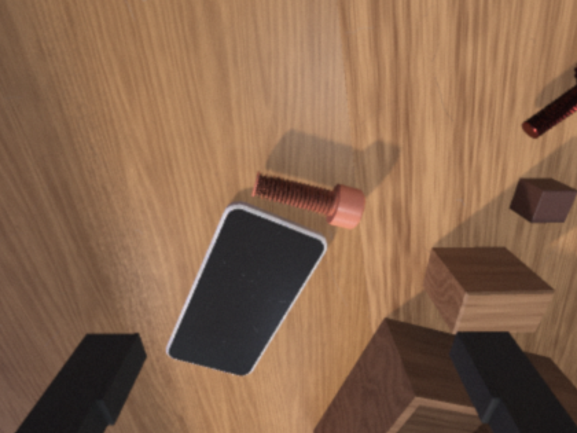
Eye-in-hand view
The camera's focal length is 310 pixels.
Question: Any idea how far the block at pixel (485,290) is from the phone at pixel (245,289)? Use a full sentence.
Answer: The straight-line distance between the block at pixel (485,290) and the phone at pixel (245,289) is 151 millimetres.

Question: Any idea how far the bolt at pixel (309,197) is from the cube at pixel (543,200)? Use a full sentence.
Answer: The straight-line distance between the bolt at pixel (309,197) and the cube at pixel (543,200) is 138 millimetres.

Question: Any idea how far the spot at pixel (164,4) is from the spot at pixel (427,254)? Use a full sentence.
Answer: The straight-line distance between the spot at pixel (164,4) and the spot at pixel (427,254) is 217 millimetres.

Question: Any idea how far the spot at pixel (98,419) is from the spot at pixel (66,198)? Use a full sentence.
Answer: The straight-line distance between the spot at pixel (98,419) and the spot at pixel (66,198) is 161 millimetres.

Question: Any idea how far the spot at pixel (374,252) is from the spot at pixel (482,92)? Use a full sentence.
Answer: The straight-line distance between the spot at pixel (374,252) and the spot at pixel (482,92) is 117 millimetres.

